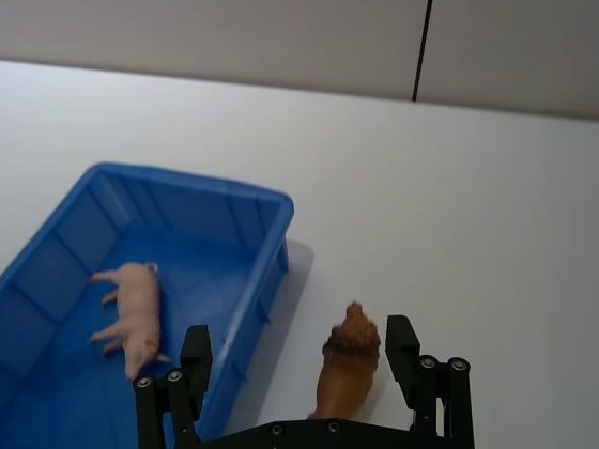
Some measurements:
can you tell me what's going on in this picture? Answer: a black gripper is reaching over a brown toy on a white surface, next to a blue bin with a pink toy pig lying in it.
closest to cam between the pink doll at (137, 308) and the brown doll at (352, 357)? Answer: The brown doll is the nearer one.
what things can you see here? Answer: a blue bin, a toy pig, a brown toy figure and black gripper fingers
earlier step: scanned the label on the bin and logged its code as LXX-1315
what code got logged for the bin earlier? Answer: the code logged for the bin was LXX-1315.
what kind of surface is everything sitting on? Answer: it's all on a plain white surface, like a tabletop.
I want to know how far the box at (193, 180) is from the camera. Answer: Depth: 32.9 centimetres.
